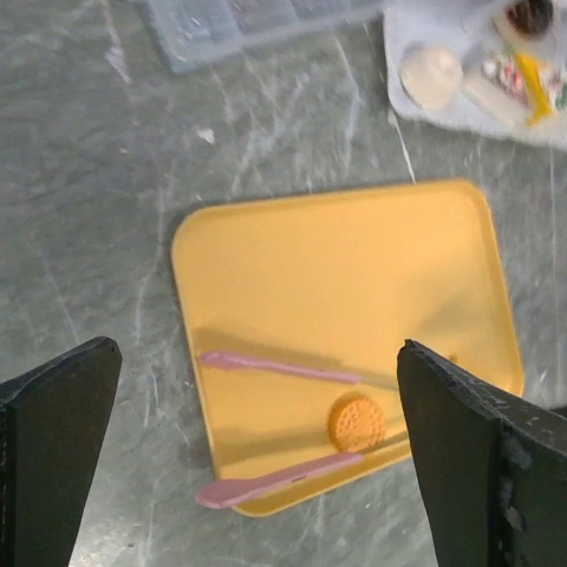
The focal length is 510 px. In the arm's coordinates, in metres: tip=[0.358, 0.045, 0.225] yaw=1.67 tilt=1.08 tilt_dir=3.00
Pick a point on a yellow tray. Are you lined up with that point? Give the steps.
Yellow tray: at (324, 277)
Where the gripper would land if lowered vertically: (139, 353)
Gap right in the picture ≈ 0.142 m
Gap up in the picture ≈ 0.063 m
Picture right, in the arm's axes = (cos(yaw), sin(yaw)) = (cos(1.67), sin(1.67)) = (-0.099, 0.995)
Picture up, in the arm's axes = (-sin(yaw), cos(yaw)) = (-0.995, -0.099)
Move = gap right × picture right + gap up × picture up = 0.142 × (-0.099, 0.995) + 0.063 × (-0.995, -0.099) = (-0.077, 0.135) m
New position = tip + move = (0.358, 0.045) + (-0.077, 0.135) = (0.281, 0.180) m
Length of the move = √((-0.077)² + 0.135²) = 0.155 m
Lined up (within 0.02 m)? 0.155 ≥ 0.02, so no
